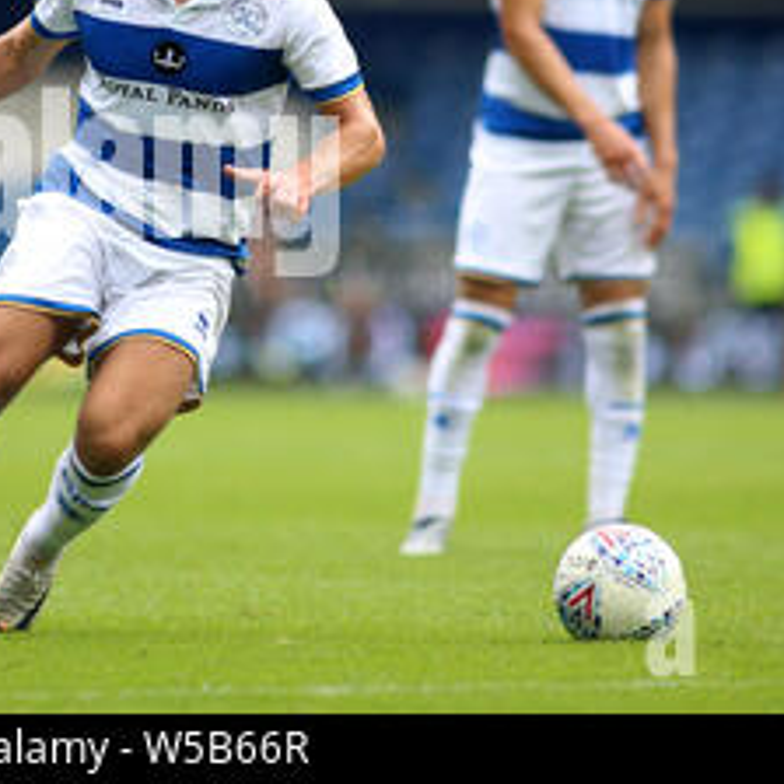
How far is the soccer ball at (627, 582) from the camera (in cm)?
1351.6
